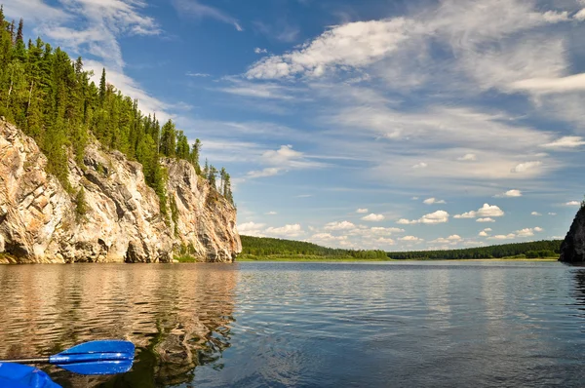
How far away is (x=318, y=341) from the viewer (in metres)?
15.7

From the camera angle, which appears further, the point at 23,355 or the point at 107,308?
the point at 107,308

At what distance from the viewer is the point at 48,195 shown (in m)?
73.9

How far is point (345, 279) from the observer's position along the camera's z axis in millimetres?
57438

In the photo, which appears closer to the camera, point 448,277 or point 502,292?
point 502,292

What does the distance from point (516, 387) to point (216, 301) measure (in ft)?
68.1

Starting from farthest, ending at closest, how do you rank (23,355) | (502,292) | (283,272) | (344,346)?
(283,272) > (502,292) > (344,346) > (23,355)

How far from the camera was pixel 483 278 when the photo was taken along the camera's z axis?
2296 inches

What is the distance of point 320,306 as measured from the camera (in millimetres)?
26594

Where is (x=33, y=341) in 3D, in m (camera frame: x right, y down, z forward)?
(-8.57, 4.89, 14.12)

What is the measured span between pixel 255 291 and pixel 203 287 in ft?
19.5

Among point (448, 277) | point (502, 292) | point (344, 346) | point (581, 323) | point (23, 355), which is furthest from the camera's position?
point (448, 277)

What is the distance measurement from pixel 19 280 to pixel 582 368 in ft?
133

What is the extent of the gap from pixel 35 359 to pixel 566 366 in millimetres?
14012

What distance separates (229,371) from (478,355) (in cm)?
794

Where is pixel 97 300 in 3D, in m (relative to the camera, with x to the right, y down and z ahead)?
(-11.87, 6.51, 26.02)

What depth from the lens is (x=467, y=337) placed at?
651 inches

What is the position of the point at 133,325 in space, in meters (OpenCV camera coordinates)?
(-6.70, 5.52, 17.94)

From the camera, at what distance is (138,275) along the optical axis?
2026 inches

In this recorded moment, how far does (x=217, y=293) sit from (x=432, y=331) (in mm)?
19645

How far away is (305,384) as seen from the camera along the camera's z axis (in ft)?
34.0

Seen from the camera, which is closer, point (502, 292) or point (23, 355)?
point (23, 355)

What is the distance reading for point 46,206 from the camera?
7362cm
